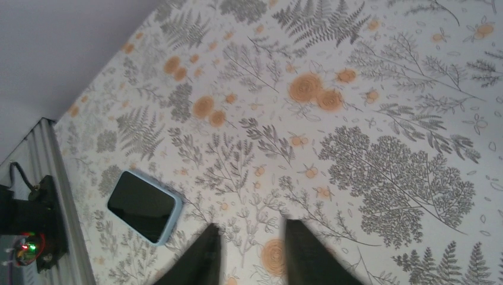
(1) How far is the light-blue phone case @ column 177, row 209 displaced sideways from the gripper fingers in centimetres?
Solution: Something like 11.7 cm to the left.
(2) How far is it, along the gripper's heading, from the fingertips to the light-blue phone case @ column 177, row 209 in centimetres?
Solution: That'd be 21.8 cm.
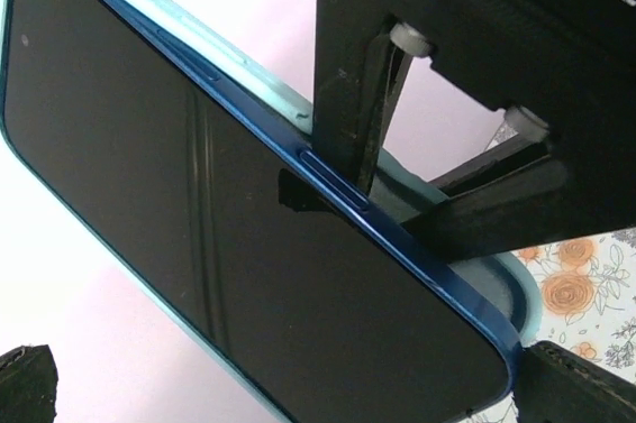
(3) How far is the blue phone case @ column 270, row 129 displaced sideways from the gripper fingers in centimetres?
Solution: Something like 0.3 cm to the left.
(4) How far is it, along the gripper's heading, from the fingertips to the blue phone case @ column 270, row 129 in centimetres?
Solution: That'd be 2.2 cm.
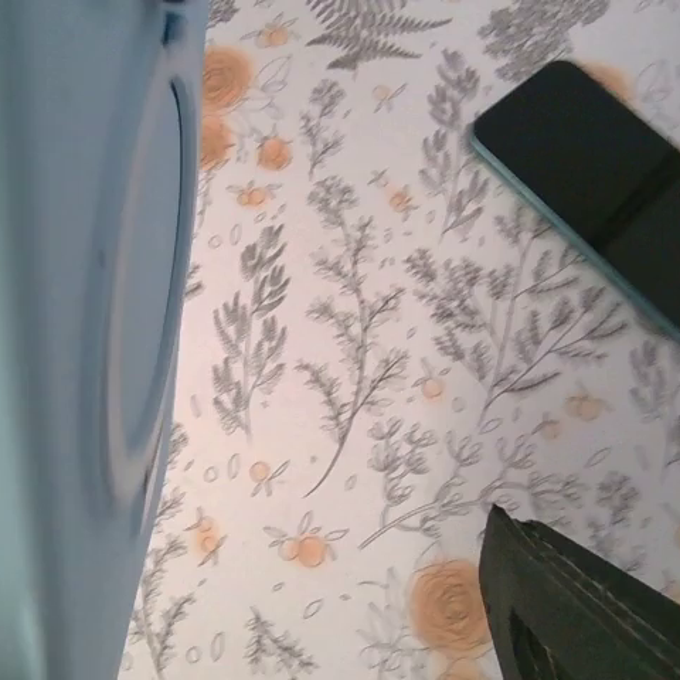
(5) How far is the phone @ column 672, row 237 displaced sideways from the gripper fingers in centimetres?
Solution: Something like 18.6 cm to the right.
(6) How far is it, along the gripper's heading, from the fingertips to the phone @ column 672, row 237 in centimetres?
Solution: That'd be 20.8 cm.
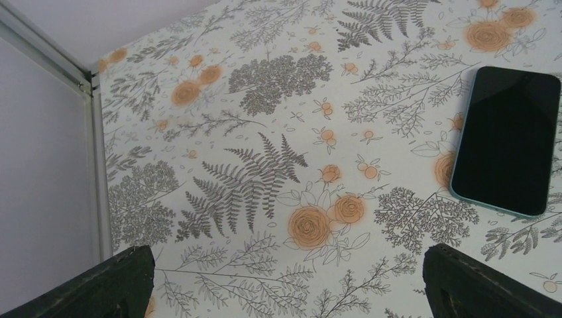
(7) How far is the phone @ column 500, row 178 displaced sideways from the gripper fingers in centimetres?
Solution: Something like 18.5 cm to the right.
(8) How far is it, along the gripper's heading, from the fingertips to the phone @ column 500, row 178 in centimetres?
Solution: That'd be 14.6 cm.
